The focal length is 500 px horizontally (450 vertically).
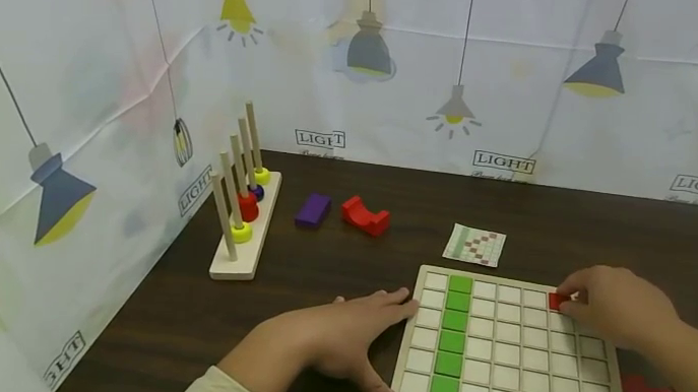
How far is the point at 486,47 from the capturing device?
0.613 m

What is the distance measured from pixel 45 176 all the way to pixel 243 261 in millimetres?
260

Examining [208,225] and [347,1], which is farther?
[208,225]

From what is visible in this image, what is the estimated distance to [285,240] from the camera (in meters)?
0.682

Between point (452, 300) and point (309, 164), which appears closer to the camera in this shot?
point (452, 300)

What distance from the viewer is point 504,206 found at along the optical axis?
2.357 ft

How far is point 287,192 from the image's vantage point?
0.785 meters

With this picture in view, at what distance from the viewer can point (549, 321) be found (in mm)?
540

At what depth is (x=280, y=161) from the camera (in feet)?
2.747

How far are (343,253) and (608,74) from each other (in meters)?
0.415

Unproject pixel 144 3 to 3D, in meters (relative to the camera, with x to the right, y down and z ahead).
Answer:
(-0.194, -0.204, 0.496)

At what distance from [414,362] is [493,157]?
37.6cm

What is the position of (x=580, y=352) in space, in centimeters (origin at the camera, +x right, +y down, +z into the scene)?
(24.1, 18.1, 50.3)

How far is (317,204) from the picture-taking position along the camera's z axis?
0.704m

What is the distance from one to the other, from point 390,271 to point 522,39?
357mm

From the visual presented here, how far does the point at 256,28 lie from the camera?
0.695m

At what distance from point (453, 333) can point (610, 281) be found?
0.572ft

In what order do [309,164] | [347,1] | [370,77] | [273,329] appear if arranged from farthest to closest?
[309,164]
[370,77]
[347,1]
[273,329]

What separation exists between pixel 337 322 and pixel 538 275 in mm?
291

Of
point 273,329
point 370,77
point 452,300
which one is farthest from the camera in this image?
point 370,77

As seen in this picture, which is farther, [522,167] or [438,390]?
[522,167]

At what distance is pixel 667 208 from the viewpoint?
27.51 inches

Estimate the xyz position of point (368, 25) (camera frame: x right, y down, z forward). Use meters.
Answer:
(0.026, -0.248, 0.651)
